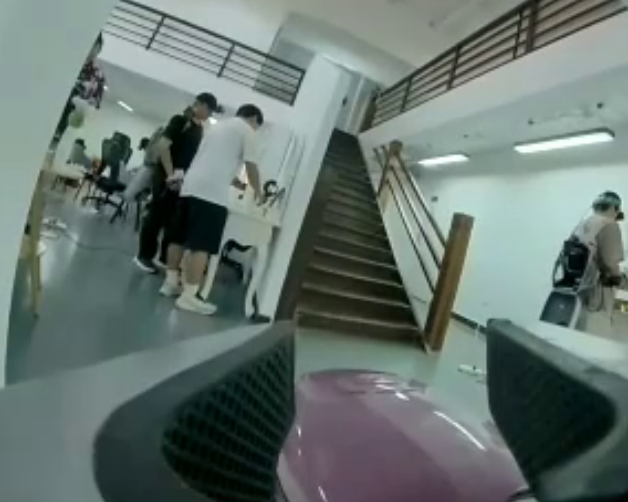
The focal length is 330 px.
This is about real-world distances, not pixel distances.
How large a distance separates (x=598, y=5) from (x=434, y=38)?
228.05 inches

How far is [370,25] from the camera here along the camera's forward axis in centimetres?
612.6

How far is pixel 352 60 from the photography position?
6859mm

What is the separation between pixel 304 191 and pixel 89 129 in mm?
5917

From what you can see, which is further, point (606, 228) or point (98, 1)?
point (606, 228)

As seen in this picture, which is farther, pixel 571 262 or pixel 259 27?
pixel 259 27

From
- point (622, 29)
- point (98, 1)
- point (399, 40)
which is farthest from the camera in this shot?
point (399, 40)

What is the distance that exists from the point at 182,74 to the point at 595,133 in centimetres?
641.6

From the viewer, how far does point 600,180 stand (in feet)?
8.331

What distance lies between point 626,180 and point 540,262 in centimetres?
130.2

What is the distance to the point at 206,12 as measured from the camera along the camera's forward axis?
552.0 cm

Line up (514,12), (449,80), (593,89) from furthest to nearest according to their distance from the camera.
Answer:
1. (449,80)
2. (514,12)
3. (593,89)

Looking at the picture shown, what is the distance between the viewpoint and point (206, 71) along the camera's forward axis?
5.608 m

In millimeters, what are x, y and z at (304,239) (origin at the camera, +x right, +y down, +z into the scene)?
(-75, -79, 2510)

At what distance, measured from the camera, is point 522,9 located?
2450 mm

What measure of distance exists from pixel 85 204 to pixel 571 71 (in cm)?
602.4

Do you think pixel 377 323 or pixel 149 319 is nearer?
pixel 149 319

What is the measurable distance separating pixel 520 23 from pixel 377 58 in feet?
15.159

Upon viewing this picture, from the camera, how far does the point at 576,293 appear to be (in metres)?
2.067

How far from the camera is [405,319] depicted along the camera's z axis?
10.432 ft

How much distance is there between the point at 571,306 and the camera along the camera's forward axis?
2.102 metres

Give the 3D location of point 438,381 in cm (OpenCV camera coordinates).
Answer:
(83.5, 95.7, 226.7)

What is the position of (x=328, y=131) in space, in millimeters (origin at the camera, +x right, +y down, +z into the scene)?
(88, -894, 2419)
